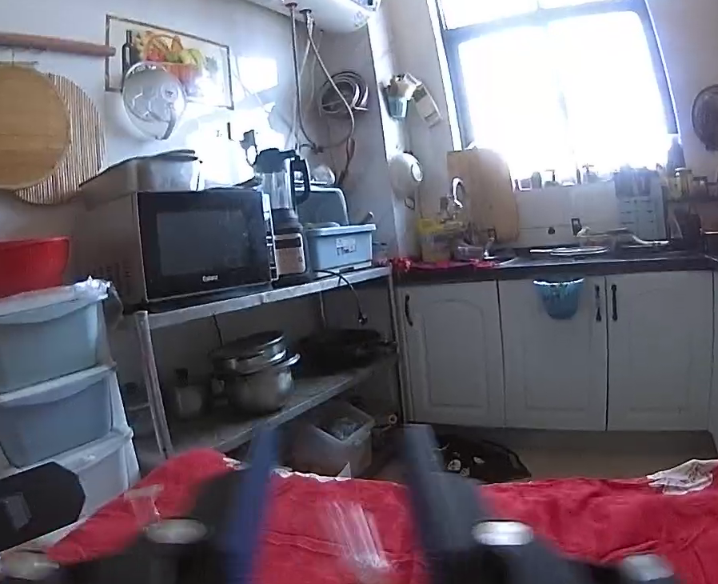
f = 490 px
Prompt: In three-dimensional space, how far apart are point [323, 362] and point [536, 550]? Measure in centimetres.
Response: approx. 179.0 centimetres

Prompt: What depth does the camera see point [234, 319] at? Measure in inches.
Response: approx. 68.7 inches

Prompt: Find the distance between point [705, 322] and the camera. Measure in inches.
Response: approx. 55.4 inches

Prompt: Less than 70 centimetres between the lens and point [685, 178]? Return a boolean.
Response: false

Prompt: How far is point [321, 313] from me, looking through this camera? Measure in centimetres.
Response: approx. 220.3 centimetres

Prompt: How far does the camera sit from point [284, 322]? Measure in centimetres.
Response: approx. 199.7 centimetres

